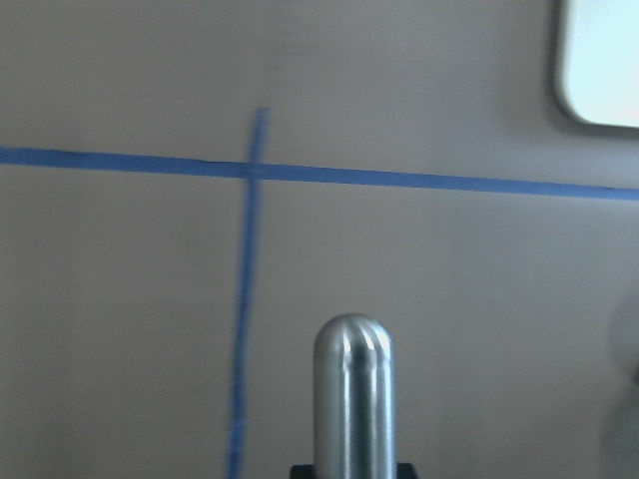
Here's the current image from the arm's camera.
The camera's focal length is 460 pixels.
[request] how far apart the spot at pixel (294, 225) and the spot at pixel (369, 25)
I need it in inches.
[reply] Just about 5.6 inches.
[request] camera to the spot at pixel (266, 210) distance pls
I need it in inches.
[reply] It's roughly 11.7 inches from the lens.
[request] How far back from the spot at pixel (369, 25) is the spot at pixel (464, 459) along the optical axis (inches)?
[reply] By about 2.1 inches.
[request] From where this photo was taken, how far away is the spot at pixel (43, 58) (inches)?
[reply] Close to 9.9 inches.
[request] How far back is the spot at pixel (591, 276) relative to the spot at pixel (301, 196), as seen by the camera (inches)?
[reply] Around 3.2 inches deeper.
